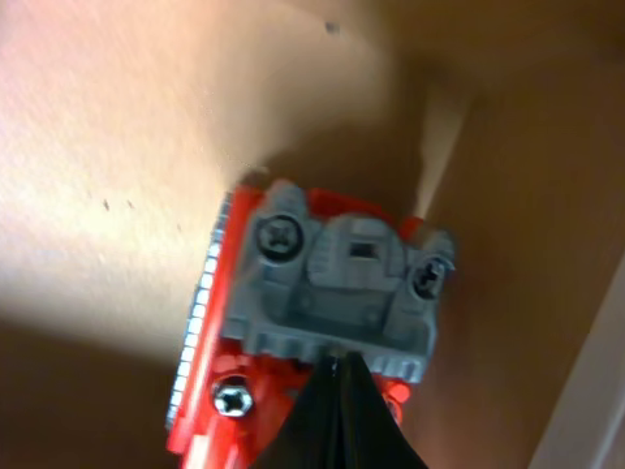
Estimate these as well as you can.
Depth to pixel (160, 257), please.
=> 6.1 inches.
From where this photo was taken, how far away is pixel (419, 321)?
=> 4.3 inches.
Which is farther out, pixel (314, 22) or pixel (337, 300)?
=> Pixel (314, 22).
